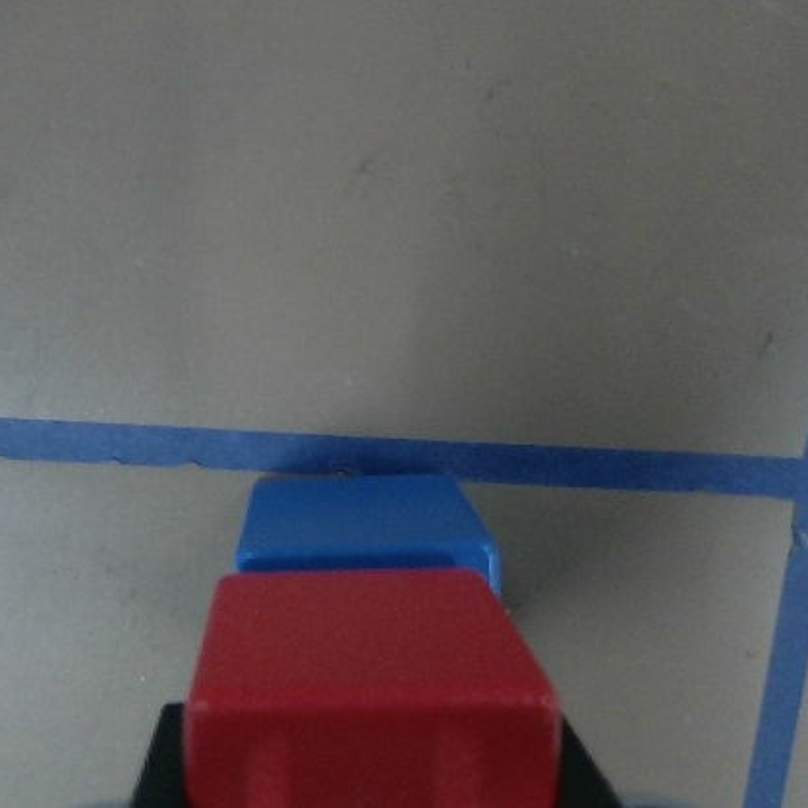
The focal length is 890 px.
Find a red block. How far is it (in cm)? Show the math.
Pixel: (374, 723)
Edge pixels: (186, 728), (559, 728)
Size in the image = 559 - 186 = 373 px
Actual size ≈ 5.0 cm
Depth = focal length × actual size / size in the image = 890 × 5.0 / 373 = 11.9 cm
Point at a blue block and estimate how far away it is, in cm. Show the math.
Pixel: (331, 522)
Edge pixels: (247, 515), (490, 536)
Size in the image = √((490 - 247)² + (536 - 515)²) = 244 px
Actual size ≈ 5.0 cm
Depth = focal length × actual size / size in the image = 890 × 5.0 / 244 = 18.2 cm
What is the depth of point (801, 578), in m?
0.219
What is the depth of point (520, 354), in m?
0.208
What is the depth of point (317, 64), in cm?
19.6
